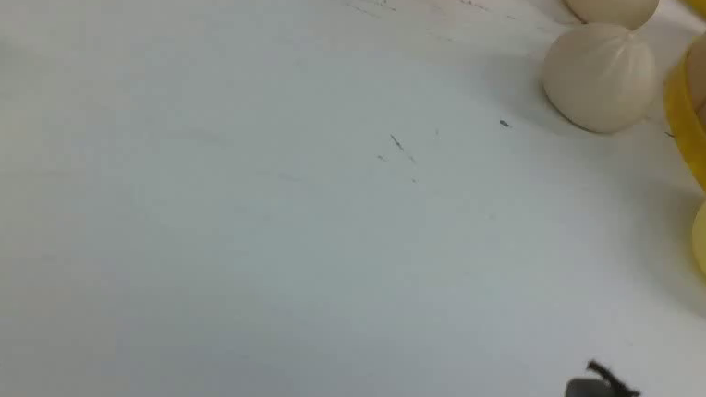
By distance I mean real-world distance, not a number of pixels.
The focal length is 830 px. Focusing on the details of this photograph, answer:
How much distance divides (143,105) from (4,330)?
0.10 metres

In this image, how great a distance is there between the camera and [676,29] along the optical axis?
0.50 m

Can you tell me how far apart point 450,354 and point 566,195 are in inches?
4.33

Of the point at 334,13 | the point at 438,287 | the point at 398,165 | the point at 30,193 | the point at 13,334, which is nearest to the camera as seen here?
the point at 13,334

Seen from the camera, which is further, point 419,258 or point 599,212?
point 599,212

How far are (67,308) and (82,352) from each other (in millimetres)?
13

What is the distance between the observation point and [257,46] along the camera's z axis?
1.044 ft

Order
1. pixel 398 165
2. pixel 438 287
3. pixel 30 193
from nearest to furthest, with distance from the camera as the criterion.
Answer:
pixel 30 193
pixel 438 287
pixel 398 165

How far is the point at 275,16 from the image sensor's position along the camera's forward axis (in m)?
0.34

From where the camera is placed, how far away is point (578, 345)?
27.7cm

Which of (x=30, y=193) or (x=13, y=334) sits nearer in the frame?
(x=13, y=334)

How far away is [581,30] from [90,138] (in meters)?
0.22

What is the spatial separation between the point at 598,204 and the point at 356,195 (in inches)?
4.46

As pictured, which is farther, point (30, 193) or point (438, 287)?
point (438, 287)

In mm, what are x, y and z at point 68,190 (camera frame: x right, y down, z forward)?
(-80, -2, 238)

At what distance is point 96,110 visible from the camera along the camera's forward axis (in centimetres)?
26.3

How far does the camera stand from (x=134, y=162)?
0.26 meters

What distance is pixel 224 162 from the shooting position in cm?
27.0

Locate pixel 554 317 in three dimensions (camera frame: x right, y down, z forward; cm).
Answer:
(6.9, 4.1, 28.3)

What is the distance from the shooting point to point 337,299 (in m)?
0.25

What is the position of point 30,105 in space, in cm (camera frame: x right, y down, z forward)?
(-9.6, -2.8, 25.4)

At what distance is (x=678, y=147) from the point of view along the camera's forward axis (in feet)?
1.31

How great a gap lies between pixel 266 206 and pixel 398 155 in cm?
6.5
